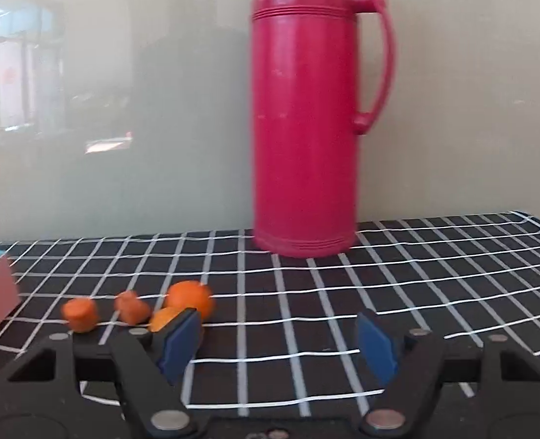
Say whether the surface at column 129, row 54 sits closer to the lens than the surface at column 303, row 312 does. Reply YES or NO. NO
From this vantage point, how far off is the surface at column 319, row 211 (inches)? ~16.0 inches
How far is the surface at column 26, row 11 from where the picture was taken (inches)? ~15.7 inches
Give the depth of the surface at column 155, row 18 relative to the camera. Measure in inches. ~16.9 inches
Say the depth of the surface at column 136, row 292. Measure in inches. ~13.7 inches
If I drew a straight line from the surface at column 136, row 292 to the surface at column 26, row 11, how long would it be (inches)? ~18.1 inches
